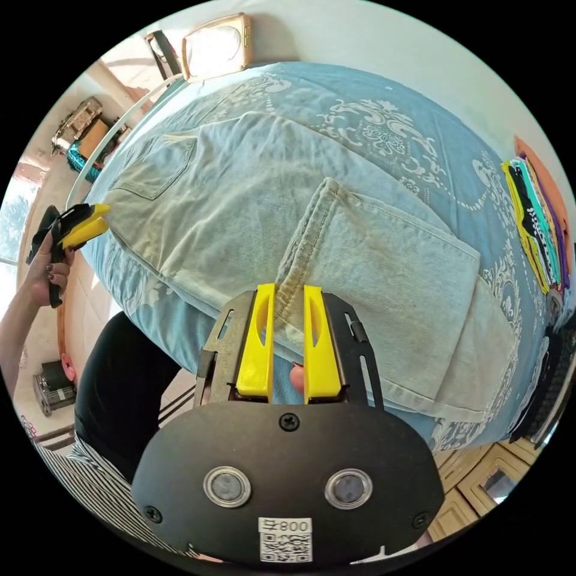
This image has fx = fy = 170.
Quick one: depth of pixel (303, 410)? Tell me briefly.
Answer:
Around 0.048 metres.
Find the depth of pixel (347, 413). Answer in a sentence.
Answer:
That's 0.047 metres.
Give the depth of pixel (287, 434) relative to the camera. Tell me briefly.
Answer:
0.042 metres.
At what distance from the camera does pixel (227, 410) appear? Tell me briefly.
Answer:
Maybe 0.046 metres.
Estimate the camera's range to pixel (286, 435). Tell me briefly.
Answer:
0.041 metres, roughly.
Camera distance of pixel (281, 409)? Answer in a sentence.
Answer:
I'd estimate 0.048 metres.
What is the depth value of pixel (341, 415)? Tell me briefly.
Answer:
Maybe 0.046 metres.
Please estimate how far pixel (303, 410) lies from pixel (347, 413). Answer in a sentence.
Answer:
My estimate is 0.016 metres.
